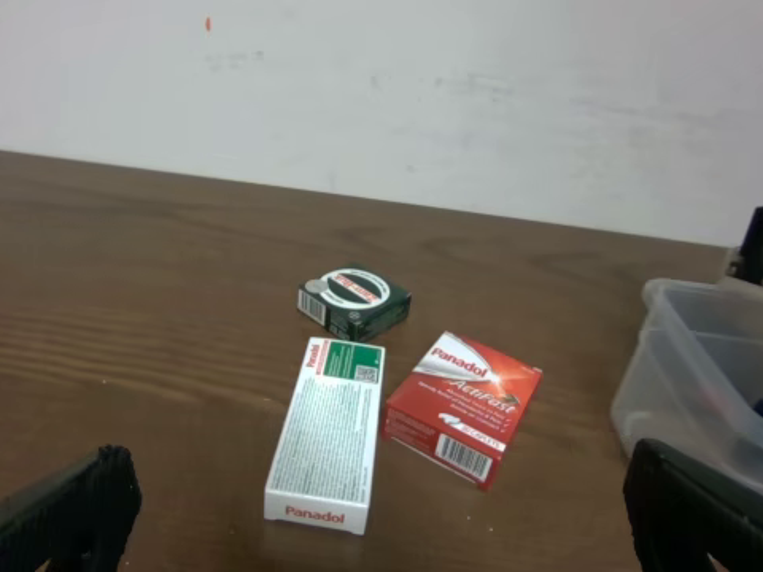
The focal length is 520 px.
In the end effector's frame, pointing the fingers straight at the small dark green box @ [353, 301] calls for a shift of 1.2 centimeters left and 10.5 centimeters down.
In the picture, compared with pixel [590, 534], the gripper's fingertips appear higher.
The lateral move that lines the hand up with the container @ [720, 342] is 22.1 centimeters right.
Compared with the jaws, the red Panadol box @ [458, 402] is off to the right.
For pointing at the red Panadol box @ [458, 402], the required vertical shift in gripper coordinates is down.
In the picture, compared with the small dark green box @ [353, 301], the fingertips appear lower.
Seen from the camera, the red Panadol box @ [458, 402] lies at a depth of 30.1 centimeters.
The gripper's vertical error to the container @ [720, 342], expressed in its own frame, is 10.0 centimeters down.
